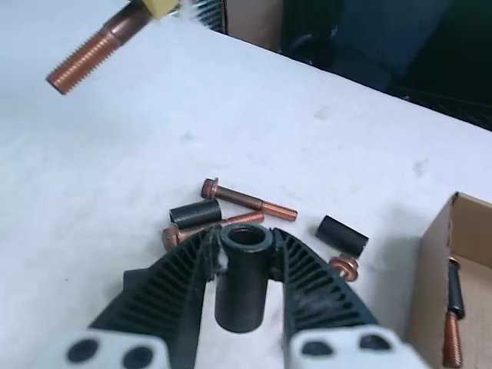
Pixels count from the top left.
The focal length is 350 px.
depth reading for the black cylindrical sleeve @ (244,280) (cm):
12.2
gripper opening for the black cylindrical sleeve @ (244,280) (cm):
1.8
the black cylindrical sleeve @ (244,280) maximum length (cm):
4.1
